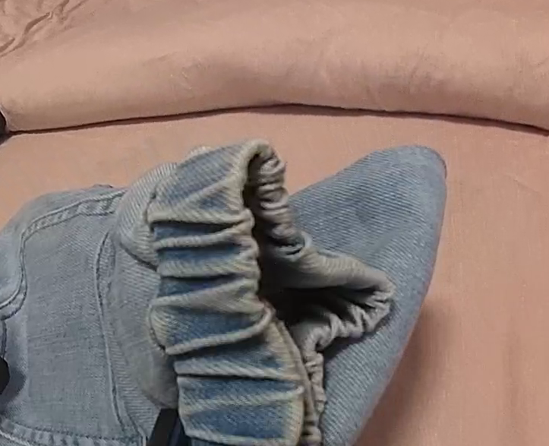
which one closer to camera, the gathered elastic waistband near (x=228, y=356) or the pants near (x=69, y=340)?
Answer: gathered elastic waistband
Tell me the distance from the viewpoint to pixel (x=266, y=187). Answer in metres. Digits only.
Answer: 0.103
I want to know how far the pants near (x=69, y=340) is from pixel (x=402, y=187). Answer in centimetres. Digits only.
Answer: 11.9
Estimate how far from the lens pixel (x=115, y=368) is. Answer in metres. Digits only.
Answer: 0.133
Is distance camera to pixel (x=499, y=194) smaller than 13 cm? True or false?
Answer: false
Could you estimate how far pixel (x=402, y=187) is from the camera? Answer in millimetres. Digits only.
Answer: 132
